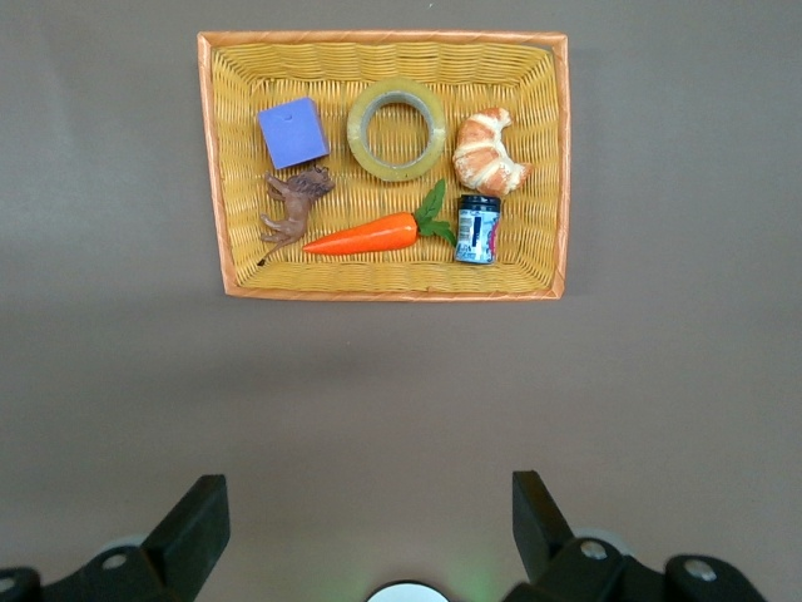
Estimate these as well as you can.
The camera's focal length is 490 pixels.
If the image is cropped to the columns between its right edge and the croissant's center, is the purple cube at pixel column 296, row 141's center inside the crop? No
Switching this landscape shot to portrait by rotating it 90 degrees to the right, is the croissant above or below the purple cube at pixel column 296, row 141? Below
A slot cut to match the width of the yellow tray at pixel column 255, row 72 is used for the yellowish tape roll. Is the slot too wide or too narrow for it? Too wide
Where would you grab the yellow tray at pixel column 255, row 72, its right or left side, to pull it out toward the nearest side edge of the image? Left
